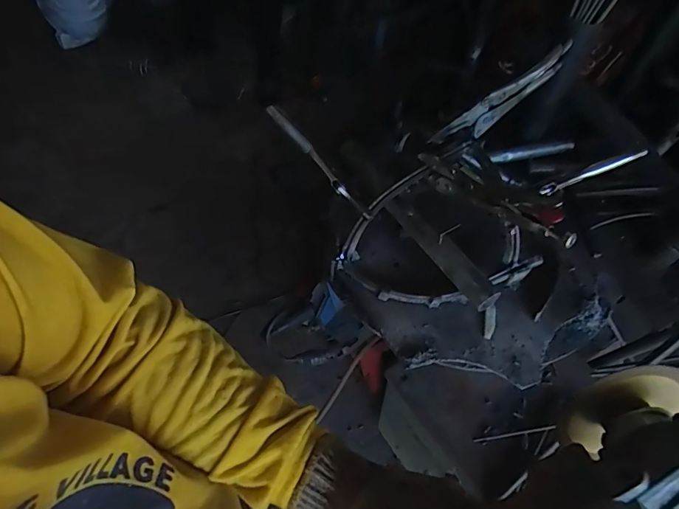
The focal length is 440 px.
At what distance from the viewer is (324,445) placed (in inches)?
11.86

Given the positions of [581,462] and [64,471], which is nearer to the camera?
[64,471]

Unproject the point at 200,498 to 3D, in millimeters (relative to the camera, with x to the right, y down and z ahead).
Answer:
(-95, 166, 303)

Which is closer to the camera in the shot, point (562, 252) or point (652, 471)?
point (652, 471)

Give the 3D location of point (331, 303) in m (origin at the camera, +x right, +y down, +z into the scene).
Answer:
(-0.018, 0.112, 1.012)

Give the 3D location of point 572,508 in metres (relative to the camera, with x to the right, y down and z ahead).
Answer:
(0.116, 0.127, 0.222)

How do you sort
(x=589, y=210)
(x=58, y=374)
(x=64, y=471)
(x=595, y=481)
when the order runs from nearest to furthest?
(x=64, y=471)
(x=595, y=481)
(x=58, y=374)
(x=589, y=210)

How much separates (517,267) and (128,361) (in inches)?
16.91

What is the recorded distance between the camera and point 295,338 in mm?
1359

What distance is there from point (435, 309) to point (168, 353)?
1.083ft

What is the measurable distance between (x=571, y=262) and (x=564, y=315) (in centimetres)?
7.6

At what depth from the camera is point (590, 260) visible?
57.9 centimetres

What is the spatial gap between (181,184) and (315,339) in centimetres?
85.5

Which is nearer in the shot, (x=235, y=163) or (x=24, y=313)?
(x=24, y=313)

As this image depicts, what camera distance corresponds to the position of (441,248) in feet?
1.717

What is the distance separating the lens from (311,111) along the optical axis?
187.5cm

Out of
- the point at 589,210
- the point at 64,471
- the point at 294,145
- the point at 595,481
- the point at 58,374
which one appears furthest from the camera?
the point at 294,145

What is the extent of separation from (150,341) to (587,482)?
10.38 inches

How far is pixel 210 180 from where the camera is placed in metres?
1.731

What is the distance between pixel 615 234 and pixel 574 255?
0.344 feet

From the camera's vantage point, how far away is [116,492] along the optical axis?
0.792 ft

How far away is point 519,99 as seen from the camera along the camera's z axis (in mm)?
538

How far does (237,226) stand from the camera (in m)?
1.782
